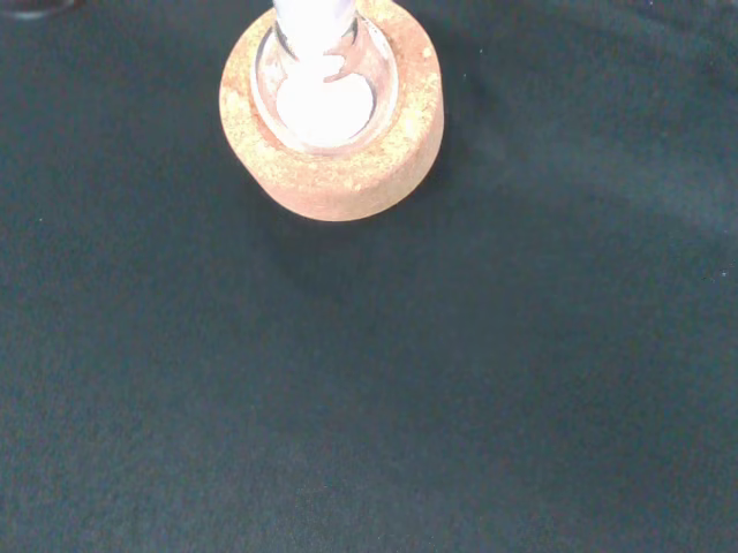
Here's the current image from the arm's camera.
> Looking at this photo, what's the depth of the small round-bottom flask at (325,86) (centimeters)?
~22.9 centimeters
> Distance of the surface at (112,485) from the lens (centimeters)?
~25.4 centimeters
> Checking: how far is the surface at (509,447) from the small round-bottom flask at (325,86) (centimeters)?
~13.5 centimeters
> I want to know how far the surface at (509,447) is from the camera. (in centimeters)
~23.9 centimeters
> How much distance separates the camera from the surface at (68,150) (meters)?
~0.287 meters
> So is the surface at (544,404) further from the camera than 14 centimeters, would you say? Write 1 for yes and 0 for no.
1
